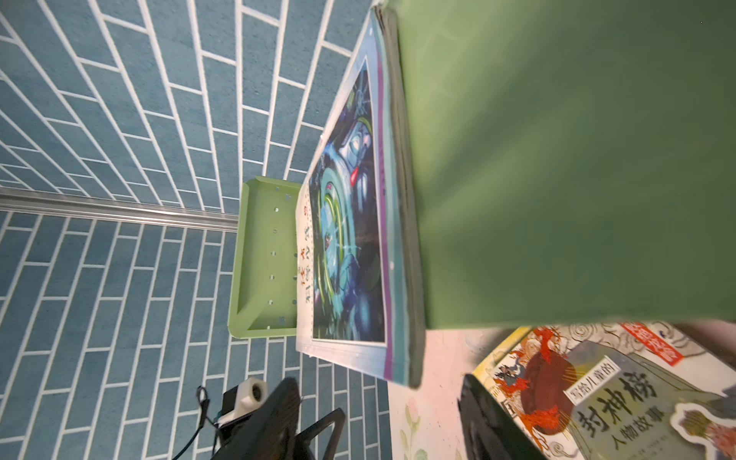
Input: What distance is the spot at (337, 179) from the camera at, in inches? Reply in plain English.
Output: The camera sees the spot at (337, 179) at a depth of 8.3in.
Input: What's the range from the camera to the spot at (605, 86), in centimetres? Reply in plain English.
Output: The depth of the spot at (605, 86) is 6.0cm.
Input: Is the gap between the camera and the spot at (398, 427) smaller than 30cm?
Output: no
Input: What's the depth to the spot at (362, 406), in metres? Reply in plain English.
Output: Looking through the camera, the spot at (362, 406) is about 0.675m away.
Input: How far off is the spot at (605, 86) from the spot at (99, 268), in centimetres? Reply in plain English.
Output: The spot at (605, 86) lies at a distance from the spot at (99, 268) of about 80.0cm.
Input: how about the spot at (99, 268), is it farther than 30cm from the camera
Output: yes
